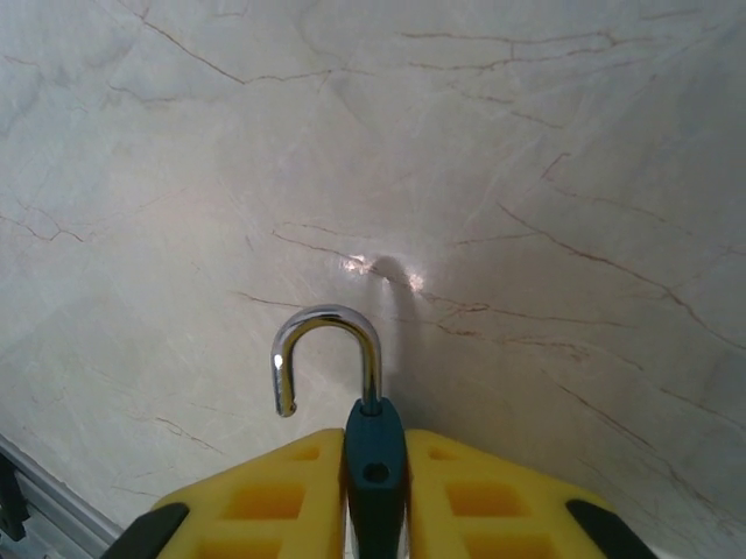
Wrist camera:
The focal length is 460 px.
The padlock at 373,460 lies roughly 1.0 cm from the fingertips.
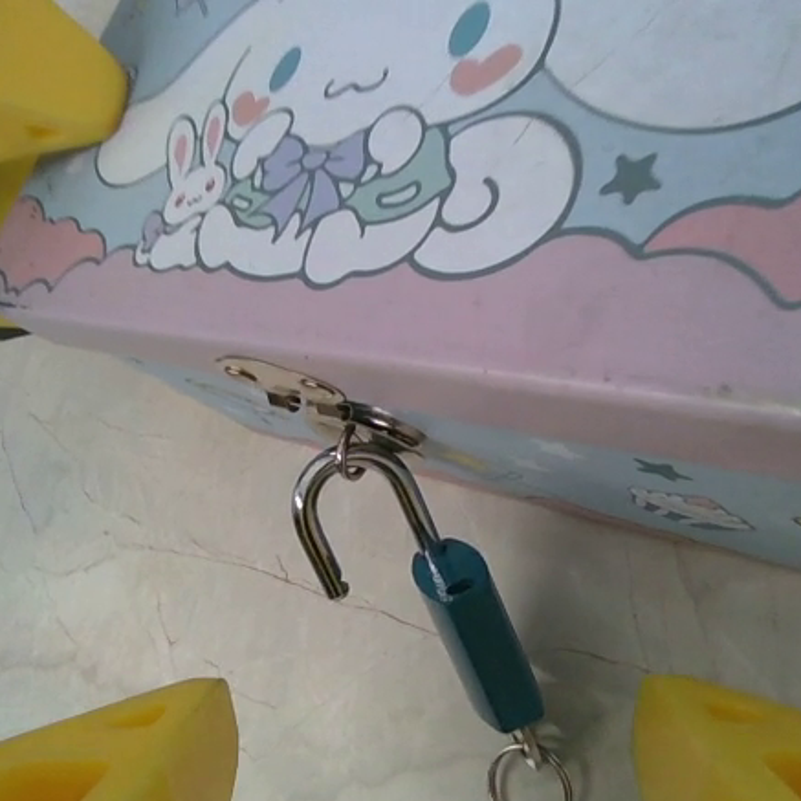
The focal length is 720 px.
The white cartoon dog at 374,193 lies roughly 6.6 cm from the fingertips.
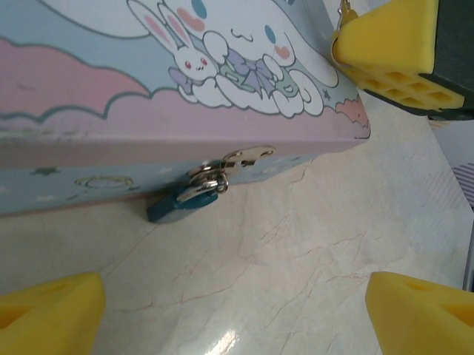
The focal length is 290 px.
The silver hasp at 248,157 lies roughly 4.5 cm from the fingertips.
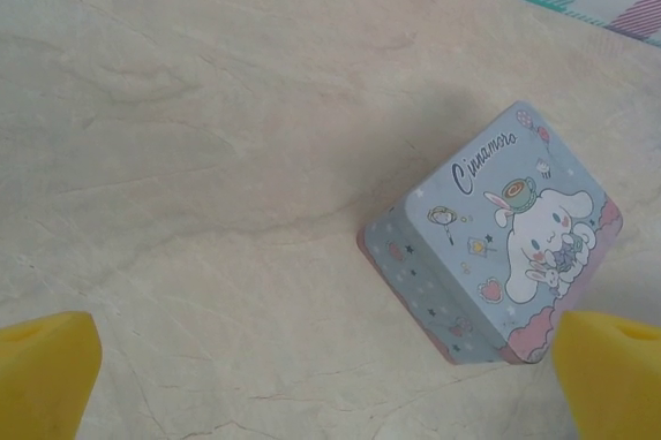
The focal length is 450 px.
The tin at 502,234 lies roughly 24.3 cm from the fingertips.
